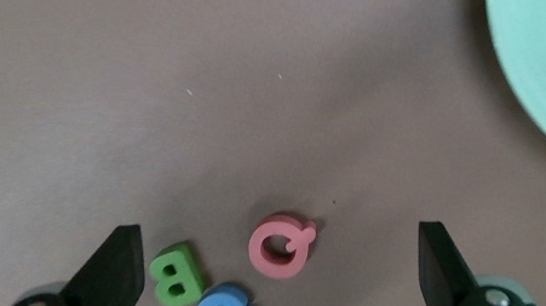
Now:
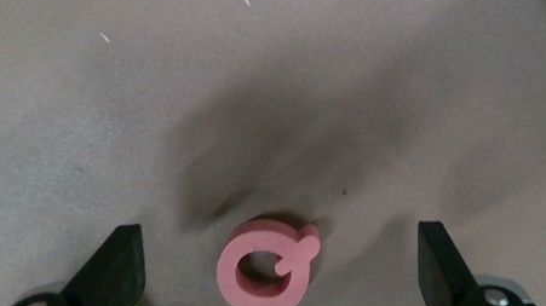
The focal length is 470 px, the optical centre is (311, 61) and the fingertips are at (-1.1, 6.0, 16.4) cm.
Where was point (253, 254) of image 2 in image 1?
[272, 236]
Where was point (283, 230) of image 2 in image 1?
[293, 222]
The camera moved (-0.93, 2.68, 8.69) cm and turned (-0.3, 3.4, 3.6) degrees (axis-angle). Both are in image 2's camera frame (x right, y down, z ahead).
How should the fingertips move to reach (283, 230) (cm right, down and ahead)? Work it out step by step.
In image 1: (293, 222)
Lens distortion: small
Corrected for the turn = (293, 222) rotated by (0.3, -3.4, -3.6) degrees = (275, 221)
Shift in y = 221 - 230 = -9 px, too small to triangulate
Depth by eye ≈ 16.2 cm
Right of the camera = (x - centre x) × depth / focal length = (283 - 311) × 16.2 / 470 = -1.0 cm
Down from the camera = (y - centre y) × depth / focal length = (230 - 61) × 16.2 / 470 = 5.8 cm
Offset = (right, down, depth) - fingertips = (-1.0, 5.8, 16.2) - (-1.1, 6.0, 16.4) = (0.1, -0.2, -0.2) cm
Would closing now pinch that exact spot? yes
